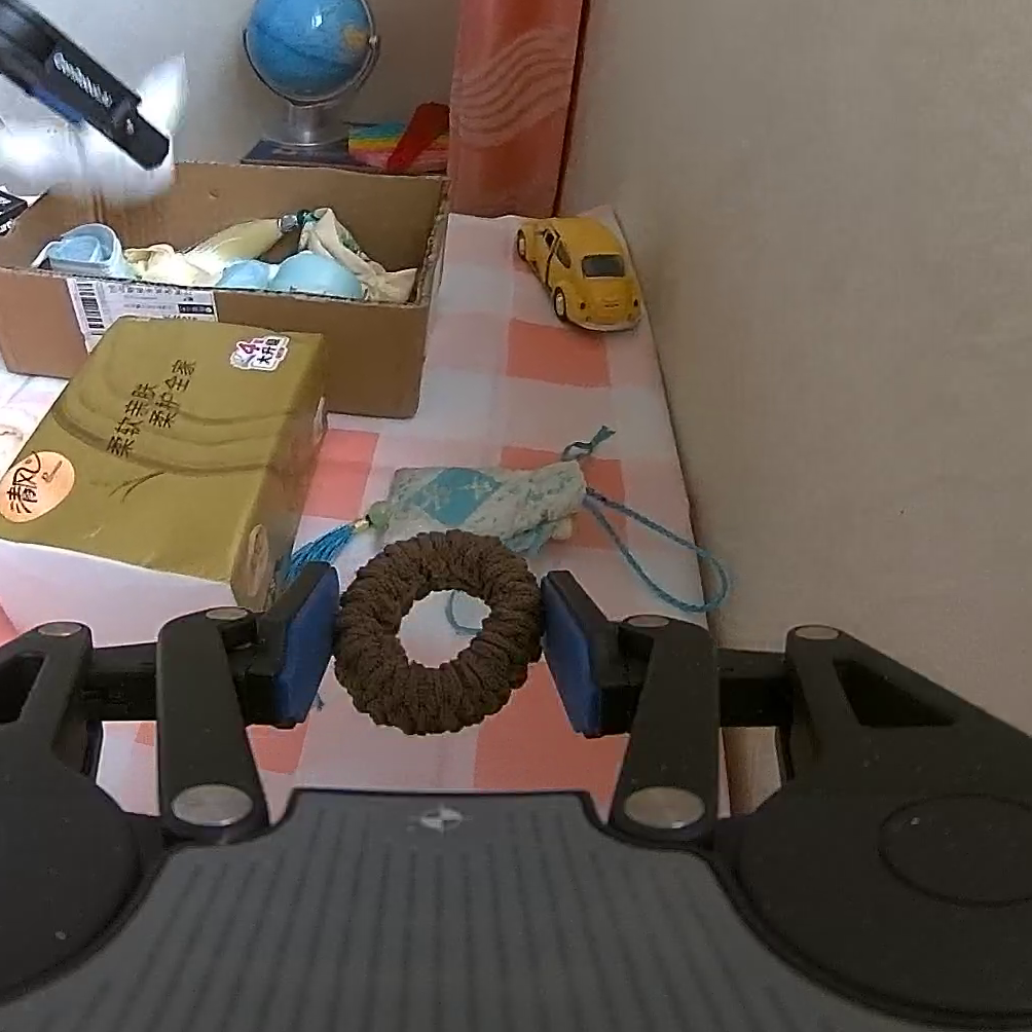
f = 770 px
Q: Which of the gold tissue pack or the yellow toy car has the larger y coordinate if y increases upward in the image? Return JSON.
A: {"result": "the yellow toy car"}
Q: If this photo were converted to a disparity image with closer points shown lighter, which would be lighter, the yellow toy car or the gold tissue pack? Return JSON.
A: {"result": "the gold tissue pack"}
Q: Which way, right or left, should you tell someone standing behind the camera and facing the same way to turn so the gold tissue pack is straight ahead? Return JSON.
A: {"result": "left"}
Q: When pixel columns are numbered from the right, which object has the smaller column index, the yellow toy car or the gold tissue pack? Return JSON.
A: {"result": "the yellow toy car"}
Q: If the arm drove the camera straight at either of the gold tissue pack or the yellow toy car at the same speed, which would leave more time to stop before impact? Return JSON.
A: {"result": "the yellow toy car"}
